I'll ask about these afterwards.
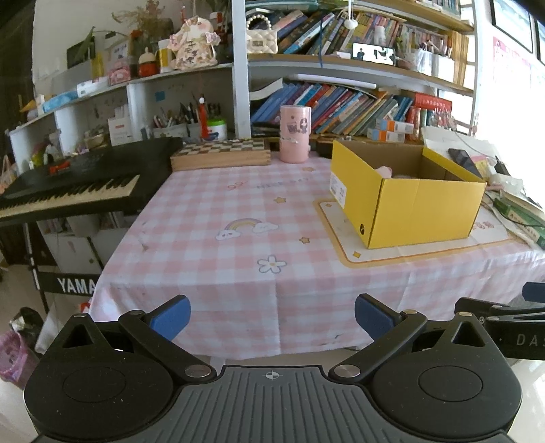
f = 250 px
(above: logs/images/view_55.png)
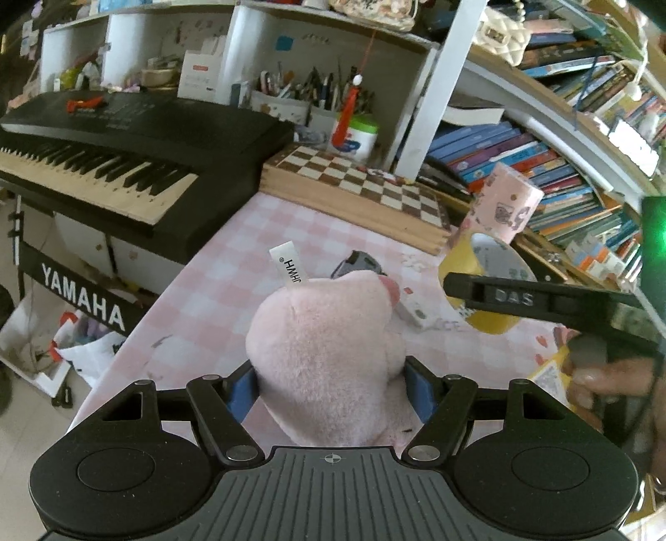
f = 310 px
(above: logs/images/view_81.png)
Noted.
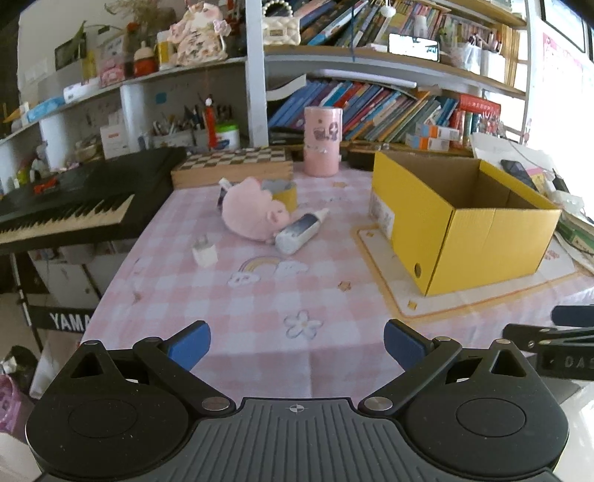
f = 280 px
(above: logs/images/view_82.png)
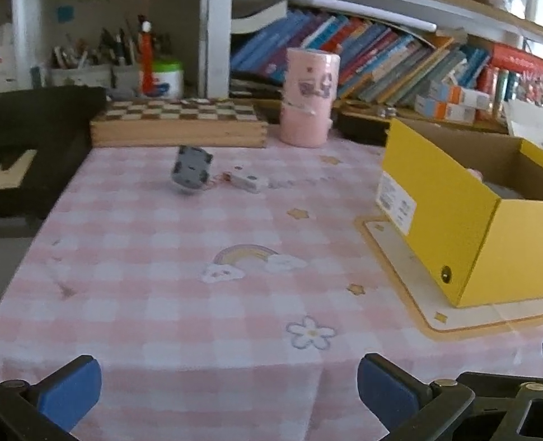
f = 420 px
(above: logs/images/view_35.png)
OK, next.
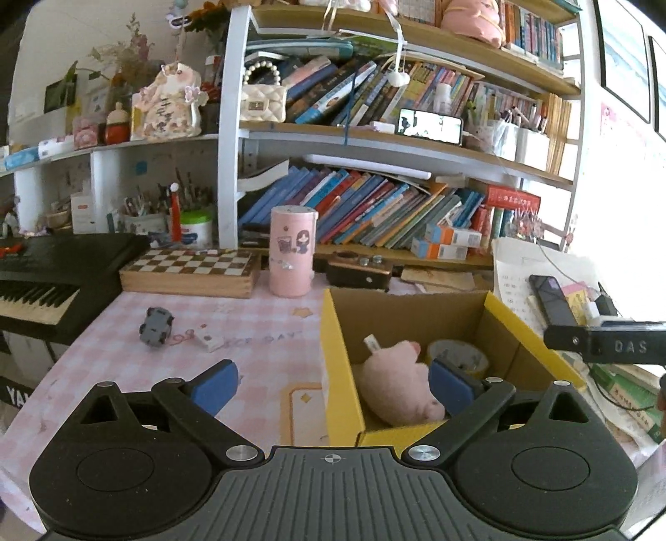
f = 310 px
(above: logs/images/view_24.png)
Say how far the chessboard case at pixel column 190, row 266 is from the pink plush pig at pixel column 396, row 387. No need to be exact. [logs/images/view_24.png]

45 cm

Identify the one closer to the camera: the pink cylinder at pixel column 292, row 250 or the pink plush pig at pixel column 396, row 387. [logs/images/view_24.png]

The pink plush pig

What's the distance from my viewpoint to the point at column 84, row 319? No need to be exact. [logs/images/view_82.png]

75 cm

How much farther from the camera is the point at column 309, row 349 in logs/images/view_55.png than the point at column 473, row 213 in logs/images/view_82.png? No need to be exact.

19 cm

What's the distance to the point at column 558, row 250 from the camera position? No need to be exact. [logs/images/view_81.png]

59 cm

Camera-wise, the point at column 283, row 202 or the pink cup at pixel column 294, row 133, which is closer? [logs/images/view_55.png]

The point at column 283, row 202

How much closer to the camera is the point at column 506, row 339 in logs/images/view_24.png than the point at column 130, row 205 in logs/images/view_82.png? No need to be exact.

14 cm

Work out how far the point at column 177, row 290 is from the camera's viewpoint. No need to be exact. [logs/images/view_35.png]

35 cm

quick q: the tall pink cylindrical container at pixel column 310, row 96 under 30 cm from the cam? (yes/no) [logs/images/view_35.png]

No

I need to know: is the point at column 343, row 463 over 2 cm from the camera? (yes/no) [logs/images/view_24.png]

Yes

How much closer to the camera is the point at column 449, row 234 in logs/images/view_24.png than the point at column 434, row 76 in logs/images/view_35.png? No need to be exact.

14 cm

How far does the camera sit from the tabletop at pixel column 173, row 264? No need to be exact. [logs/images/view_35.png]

38 cm

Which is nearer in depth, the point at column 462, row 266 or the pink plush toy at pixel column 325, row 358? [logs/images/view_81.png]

The pink plush toy at pixel column 325, row 358

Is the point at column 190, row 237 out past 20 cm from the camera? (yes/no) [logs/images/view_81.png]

Yes

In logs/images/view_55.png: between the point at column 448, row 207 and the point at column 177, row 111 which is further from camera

The point at column 177, row 111

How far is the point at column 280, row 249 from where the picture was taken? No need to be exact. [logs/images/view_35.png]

42 cm

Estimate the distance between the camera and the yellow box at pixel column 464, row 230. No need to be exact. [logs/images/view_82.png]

25 cm

